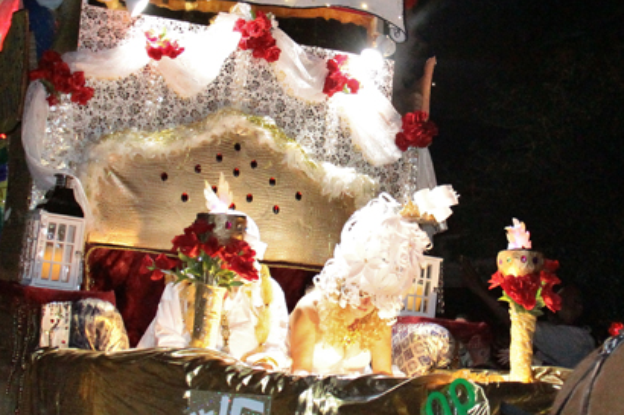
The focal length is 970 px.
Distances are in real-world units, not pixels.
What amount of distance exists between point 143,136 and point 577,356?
3.82m

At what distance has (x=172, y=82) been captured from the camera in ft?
25.8

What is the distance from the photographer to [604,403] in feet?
10.5

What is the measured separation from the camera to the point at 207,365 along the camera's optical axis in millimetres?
5138

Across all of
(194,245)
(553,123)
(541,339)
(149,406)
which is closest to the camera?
(149,406)

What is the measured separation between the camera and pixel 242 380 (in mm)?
5031

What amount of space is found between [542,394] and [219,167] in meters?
4.08

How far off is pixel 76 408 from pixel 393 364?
255 centimetres

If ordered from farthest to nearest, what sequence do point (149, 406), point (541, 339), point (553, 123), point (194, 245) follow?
point (553, 123)
point (541, 339)
point (194, 245)
point (149, 406)

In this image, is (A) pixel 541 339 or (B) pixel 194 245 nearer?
(B) pixel 194 245

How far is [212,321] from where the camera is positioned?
6300 millimetres

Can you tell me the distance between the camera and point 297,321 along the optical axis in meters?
6.57

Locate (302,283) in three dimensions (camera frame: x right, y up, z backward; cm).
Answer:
(-8, -65, -833)

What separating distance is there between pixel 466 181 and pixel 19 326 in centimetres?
935

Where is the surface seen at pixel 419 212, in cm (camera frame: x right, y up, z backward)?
(73, -3, -655)

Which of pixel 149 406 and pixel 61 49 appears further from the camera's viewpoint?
pixel 61 49

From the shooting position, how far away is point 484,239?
1404 centimetres

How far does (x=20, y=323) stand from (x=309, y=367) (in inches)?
77.1

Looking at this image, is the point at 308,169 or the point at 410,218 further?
the point at 308,169

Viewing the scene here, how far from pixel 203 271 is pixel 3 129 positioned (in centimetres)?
292

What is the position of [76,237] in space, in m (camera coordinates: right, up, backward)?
(-1.68, -0.22, -7.07)

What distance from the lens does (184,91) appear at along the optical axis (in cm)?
789

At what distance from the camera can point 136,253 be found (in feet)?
25.5
